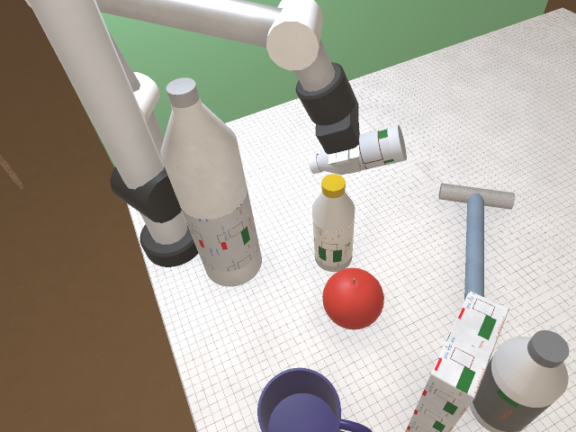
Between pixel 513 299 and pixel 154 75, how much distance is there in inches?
28.16

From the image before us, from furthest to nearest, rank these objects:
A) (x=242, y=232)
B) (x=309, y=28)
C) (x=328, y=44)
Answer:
1. (x=328, y=44)
2. (x=242, y=232)
3. (x=309, y=28)

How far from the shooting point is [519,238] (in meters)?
0.668

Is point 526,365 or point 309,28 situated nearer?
point 526,365

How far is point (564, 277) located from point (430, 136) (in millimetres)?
341

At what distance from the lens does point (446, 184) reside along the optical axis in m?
0.714

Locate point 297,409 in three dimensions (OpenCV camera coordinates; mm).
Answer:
(11, 231, 527)

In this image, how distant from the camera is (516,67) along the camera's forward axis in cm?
95.7

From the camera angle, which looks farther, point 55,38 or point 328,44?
point 328,44

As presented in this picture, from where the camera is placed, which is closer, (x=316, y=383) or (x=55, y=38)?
(x=55, y=38)

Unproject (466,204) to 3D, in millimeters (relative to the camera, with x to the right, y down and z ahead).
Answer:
(291, -18, 718)

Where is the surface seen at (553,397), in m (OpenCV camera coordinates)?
(0.245, 0.168, 0.408)

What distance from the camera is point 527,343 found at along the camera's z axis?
0.415 meters

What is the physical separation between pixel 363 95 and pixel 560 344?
2.167 ft

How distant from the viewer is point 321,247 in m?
0.617

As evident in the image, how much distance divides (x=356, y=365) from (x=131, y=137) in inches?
15.48

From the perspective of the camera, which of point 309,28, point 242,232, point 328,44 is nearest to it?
point 309,28

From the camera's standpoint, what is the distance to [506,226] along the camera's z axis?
2.243 ft

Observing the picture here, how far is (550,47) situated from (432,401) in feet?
3.058

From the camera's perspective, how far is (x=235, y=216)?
21.56 inches

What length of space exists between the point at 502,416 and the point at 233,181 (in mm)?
383

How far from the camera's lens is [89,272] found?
71.31 inches

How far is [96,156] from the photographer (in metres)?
2.295
